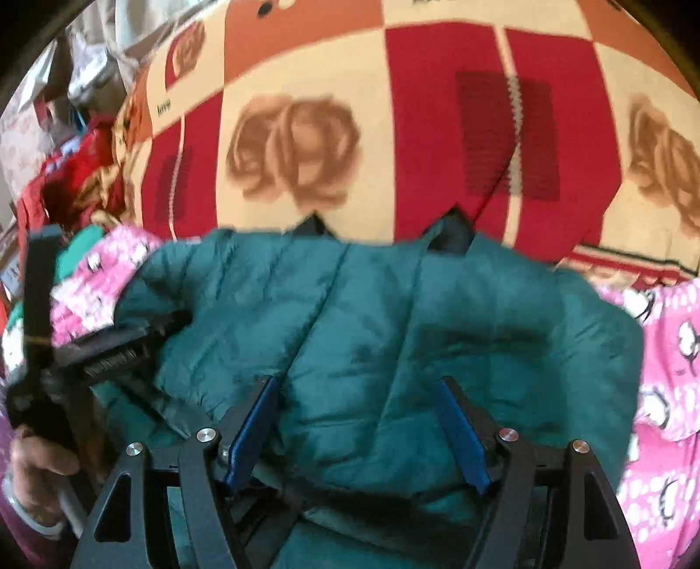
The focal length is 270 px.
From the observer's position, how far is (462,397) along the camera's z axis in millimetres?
92

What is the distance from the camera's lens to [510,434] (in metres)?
0.068

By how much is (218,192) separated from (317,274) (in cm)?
28.9

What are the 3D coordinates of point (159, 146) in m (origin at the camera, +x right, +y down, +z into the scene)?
(-0.399, -0.339, 0.374)

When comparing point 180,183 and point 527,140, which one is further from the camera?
point 180,183

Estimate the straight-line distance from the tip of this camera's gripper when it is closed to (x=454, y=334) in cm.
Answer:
5.8

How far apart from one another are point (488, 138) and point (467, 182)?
0.054 meters

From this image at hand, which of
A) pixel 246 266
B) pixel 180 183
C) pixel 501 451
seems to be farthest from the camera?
pixel 180 183

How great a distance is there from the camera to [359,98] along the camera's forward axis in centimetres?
22.7

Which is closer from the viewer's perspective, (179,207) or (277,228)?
(277,228)

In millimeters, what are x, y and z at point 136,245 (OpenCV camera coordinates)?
(-419, -125, 390)

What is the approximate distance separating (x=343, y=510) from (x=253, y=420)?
75 millimetres

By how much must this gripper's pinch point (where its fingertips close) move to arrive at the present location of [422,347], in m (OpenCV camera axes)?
(0.034, -0.018, 0.004)

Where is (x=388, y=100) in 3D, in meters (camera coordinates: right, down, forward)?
(0.037, -0.219, 0.219)

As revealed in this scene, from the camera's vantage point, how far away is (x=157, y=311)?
0.179 m

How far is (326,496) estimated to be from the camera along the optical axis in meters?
0.115

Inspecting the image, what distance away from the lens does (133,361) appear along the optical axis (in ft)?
0.413

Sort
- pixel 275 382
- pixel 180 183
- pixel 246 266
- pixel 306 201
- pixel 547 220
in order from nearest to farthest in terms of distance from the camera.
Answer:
pixel 275 382, pixel 246 266, pixel 547 220, pixel 306 201, pixel 180 183

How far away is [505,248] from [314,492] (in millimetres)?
224

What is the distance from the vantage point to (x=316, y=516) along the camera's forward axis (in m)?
0.108

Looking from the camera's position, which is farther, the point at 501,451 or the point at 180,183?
the point at 180,183

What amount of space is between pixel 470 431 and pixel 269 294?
0.434 feet

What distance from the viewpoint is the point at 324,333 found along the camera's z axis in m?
0.136

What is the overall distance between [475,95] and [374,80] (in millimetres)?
109

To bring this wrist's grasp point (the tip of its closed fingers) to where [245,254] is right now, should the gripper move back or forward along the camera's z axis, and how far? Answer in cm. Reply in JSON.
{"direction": "forward", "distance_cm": 5.9}

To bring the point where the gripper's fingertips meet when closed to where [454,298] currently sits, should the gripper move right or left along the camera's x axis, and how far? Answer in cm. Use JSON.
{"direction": "right", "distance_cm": 5.6}

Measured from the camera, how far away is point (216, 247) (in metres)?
0.199
